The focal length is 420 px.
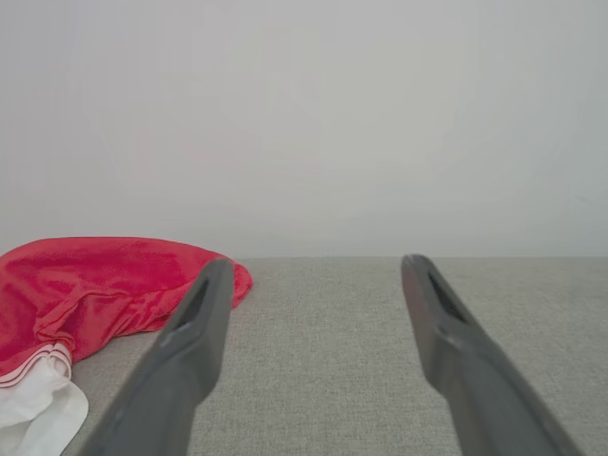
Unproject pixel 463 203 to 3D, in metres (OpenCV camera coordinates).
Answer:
(0.242, -0.036, 0.634)

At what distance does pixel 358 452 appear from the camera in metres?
0.26

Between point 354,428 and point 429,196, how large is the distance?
42.2 centimetres

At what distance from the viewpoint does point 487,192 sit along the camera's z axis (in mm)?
628

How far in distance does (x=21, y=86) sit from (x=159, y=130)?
0.609 ft

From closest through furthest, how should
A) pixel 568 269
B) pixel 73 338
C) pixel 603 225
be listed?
1. pixel 73 338
2. pixel 568 269
3. pixel 603 225

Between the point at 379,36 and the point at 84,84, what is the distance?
39.3cm

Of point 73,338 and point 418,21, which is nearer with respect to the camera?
point 73,338

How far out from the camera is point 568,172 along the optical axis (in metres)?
0.62

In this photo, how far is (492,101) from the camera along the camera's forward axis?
22.49 inches

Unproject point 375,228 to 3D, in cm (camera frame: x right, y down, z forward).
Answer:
(10.9, 0.0, 64.5)

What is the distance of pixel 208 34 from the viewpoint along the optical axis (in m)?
0.53

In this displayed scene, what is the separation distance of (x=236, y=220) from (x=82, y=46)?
0.31m

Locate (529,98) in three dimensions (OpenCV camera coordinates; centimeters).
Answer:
(31.6, -18.1, 57.0)

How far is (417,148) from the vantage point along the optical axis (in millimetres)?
597

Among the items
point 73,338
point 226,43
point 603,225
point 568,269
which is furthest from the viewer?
point 603,225

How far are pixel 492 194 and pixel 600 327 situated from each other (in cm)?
31.0

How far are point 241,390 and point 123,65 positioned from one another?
446 mm

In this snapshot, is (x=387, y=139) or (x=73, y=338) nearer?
(x=73, y=338)

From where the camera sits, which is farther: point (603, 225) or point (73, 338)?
point (603, 225)

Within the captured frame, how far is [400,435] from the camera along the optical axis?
27.0cm

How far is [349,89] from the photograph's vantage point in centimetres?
56.1

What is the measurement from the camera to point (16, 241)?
654mm
